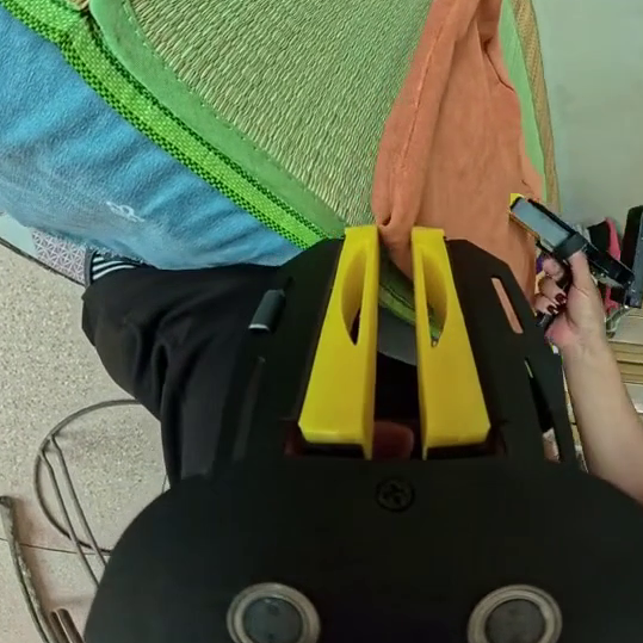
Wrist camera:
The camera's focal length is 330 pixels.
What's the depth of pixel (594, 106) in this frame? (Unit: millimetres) 974
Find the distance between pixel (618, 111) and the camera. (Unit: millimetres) 918
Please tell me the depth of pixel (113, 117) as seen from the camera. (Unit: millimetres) 141
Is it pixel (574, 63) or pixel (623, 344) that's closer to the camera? pixel (574, 63)
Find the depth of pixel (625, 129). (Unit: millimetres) 984
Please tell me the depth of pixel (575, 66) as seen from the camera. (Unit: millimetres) 843
